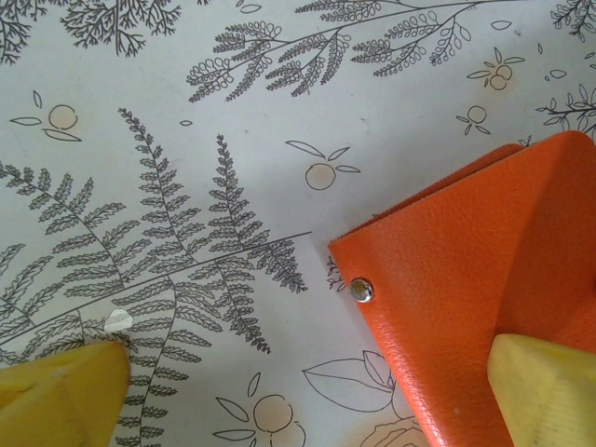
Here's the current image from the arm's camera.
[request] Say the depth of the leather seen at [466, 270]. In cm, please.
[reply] Maybe 9.2 cm.
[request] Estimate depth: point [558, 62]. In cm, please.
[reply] I'd estimate 11.4 cm.
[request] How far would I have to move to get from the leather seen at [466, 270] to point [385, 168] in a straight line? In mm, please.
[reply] About 36 mm, straight-line.
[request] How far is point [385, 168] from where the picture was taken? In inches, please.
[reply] Close to 4.2 in.
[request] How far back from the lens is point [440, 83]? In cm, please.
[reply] Depth: 11.0 cm.
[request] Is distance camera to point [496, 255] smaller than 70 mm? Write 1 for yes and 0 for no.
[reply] 0
